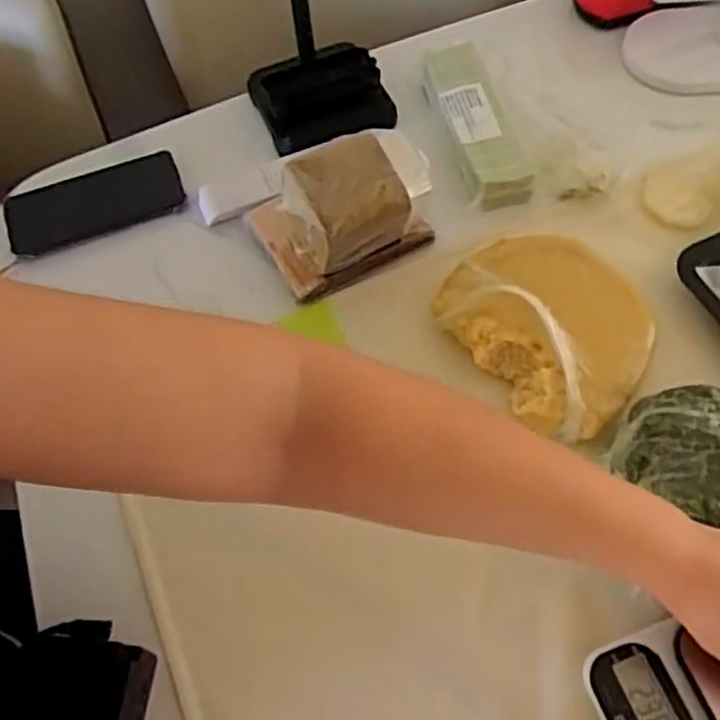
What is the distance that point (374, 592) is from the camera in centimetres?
48.4

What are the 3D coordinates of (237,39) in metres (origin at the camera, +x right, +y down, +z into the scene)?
(-0.140, -0.364, 0.797)

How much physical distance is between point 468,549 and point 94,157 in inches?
19.81

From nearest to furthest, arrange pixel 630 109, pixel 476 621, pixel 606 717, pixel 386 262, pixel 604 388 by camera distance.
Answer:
1. pixel 606 717
2. pixel 476 621
3. pixel 604 388
4. pixel 386 262
5. pixel 630 109

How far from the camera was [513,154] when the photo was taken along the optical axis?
0.605m

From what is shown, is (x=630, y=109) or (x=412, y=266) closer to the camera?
(x=412, y=266)

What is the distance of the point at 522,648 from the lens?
17.70 inches

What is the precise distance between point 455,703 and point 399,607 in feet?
0.223

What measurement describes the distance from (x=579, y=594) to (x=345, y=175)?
337 millimetres

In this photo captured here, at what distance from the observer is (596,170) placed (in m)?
0.598

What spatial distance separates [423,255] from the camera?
613 mm

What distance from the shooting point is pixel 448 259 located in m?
0.611

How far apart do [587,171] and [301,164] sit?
0.817 ft

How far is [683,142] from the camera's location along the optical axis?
2.189ft

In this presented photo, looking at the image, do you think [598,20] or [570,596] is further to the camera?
[598,20]

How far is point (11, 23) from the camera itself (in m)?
0.730

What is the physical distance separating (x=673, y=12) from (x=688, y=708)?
666mm

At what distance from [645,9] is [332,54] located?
33.1cm

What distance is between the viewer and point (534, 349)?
52.2cm

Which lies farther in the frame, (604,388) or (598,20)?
(598,20)

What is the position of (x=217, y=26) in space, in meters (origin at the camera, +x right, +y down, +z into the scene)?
(-0.160, -0.374, 0.787)

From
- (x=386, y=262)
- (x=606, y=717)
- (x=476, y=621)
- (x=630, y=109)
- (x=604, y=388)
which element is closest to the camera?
(x=606, y=717)

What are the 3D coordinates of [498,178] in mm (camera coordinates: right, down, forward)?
(118, -155, 600)
